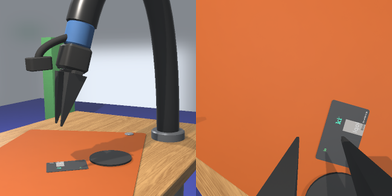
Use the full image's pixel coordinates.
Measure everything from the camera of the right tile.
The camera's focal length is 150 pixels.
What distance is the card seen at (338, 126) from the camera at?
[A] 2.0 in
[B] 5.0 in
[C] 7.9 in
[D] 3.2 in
C
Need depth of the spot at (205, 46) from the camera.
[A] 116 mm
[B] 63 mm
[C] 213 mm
C
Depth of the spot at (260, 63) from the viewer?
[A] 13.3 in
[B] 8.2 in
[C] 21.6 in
B
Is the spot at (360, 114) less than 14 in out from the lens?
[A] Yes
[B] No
A
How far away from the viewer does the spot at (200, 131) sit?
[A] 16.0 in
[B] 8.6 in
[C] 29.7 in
B
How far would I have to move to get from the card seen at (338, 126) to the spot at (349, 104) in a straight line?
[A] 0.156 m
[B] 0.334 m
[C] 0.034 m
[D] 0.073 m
C
